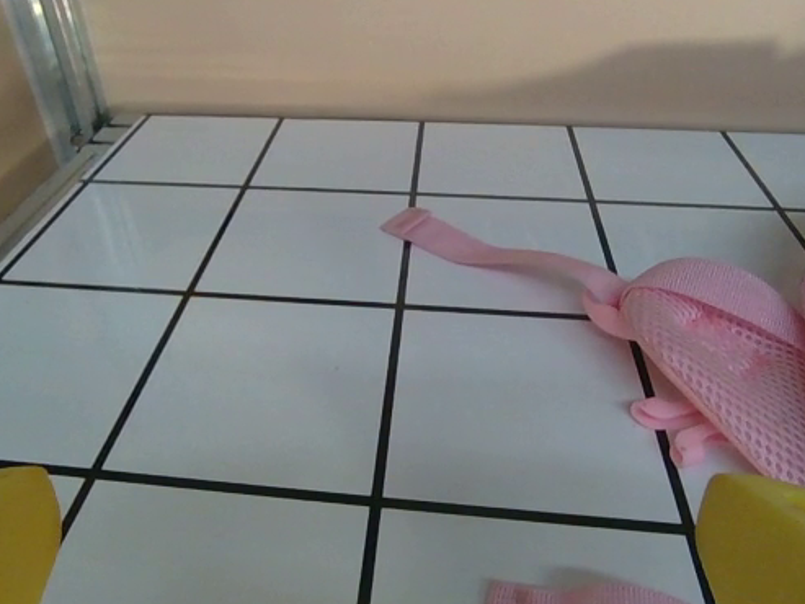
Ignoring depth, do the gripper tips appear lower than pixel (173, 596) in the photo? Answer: no
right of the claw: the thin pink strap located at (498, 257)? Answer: yes
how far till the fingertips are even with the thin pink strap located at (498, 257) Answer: 21.8cm
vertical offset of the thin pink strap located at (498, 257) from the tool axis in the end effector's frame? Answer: down: 6.3cm
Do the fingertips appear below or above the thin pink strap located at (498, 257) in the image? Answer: below
